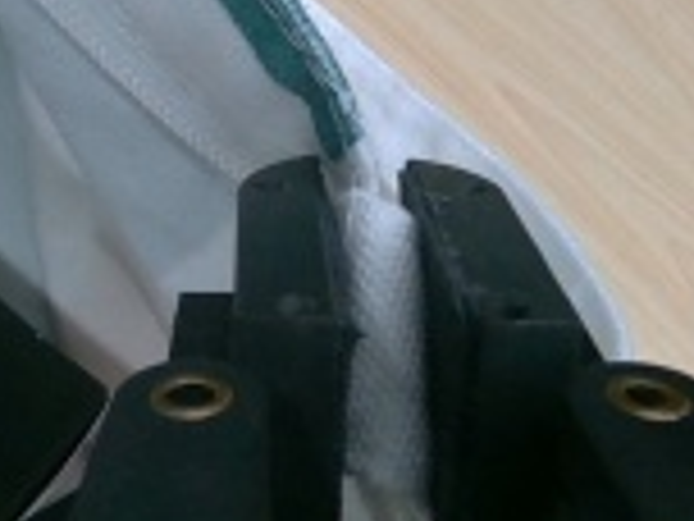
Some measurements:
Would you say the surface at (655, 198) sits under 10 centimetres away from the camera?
No.
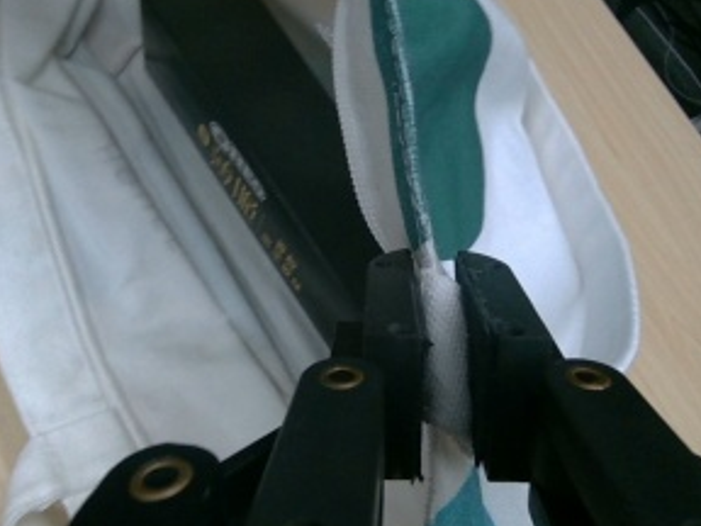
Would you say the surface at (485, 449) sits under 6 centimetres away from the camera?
No.
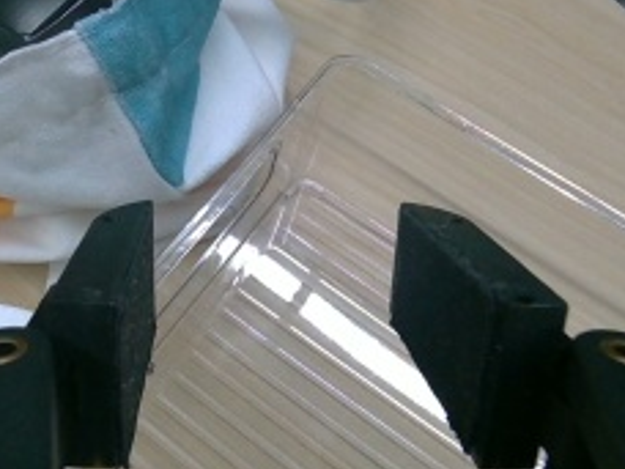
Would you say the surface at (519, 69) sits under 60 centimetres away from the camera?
Yes.
